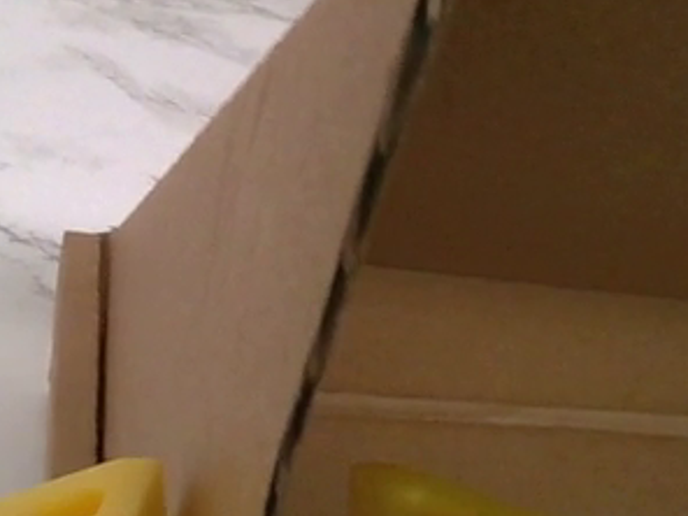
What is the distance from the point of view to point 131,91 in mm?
330

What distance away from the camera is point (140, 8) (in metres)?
0.38

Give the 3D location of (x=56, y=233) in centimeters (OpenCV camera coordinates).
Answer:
(-8.5, -0.7, 26.2)

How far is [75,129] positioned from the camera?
303mm

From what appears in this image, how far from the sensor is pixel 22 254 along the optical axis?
9.88 inches

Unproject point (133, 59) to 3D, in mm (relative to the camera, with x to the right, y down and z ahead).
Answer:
(-83, -78, 349)

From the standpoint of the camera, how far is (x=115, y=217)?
0.28 metres

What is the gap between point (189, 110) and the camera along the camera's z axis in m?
0.33

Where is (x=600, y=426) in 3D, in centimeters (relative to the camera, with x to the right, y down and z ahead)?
(6.8, 4.5, 25.2)

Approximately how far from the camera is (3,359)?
222 millimetres

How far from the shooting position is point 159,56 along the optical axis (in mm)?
355

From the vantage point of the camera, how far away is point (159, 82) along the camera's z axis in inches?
13.45
